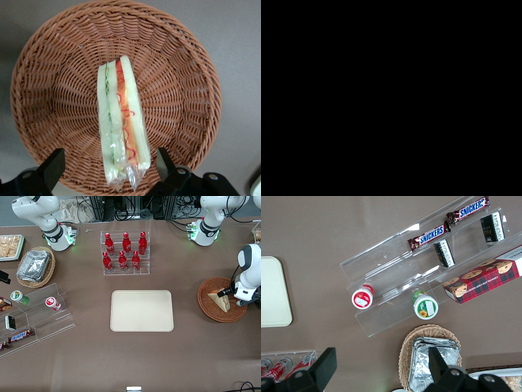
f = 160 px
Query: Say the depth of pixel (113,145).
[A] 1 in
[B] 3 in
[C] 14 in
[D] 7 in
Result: [D]
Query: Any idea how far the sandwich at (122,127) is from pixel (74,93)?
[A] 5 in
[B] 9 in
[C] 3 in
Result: [A]
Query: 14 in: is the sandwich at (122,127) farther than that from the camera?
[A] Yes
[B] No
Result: [B]
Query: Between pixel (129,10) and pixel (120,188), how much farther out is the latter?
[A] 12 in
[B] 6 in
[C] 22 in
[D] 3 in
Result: [D]
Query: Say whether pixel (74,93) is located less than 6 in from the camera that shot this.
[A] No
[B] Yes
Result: [A]
